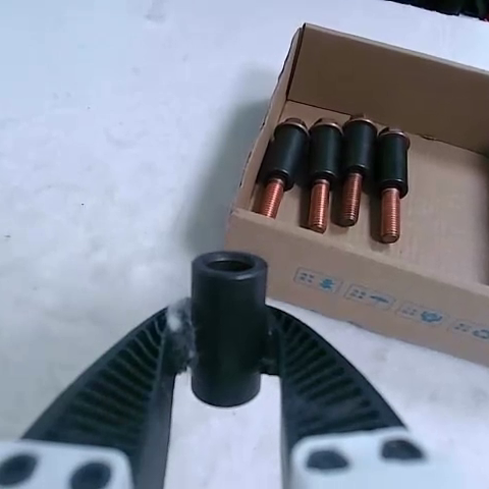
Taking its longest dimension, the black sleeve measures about 0.042 metres.
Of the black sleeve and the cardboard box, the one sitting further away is the cardboard box.
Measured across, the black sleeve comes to 0.020 metres.
